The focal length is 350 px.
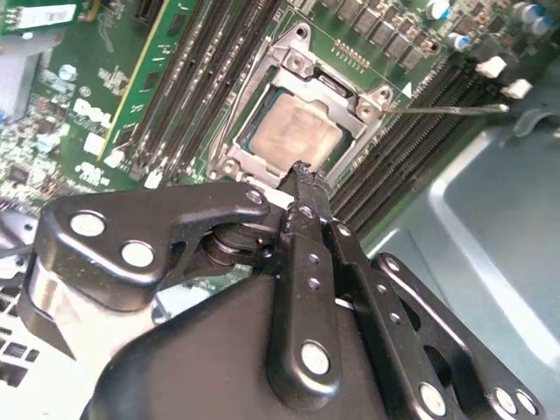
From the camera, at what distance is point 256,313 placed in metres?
0.074

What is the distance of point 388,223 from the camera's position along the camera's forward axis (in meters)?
0.236

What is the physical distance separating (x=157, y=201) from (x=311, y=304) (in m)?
0.045

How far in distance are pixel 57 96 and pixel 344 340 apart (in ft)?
0.647

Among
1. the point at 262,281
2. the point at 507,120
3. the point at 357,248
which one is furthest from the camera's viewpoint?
the point at 507,120

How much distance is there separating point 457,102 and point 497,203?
60mm

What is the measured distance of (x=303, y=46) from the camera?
17.5 cm

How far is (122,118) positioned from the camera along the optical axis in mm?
166

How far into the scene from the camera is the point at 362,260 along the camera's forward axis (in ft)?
0.362

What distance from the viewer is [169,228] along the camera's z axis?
8.0 centimetres

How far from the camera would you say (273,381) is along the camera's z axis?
0.198ft

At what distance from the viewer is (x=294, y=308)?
71 millimetres

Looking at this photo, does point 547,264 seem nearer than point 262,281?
No

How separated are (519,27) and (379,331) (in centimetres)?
18.1

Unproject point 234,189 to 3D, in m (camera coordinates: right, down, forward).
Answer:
(-0.014, -0.006, 0.110)

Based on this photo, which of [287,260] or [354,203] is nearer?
[287,260]

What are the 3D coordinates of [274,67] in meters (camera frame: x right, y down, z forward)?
(-0.002, -0.073, 0.181)
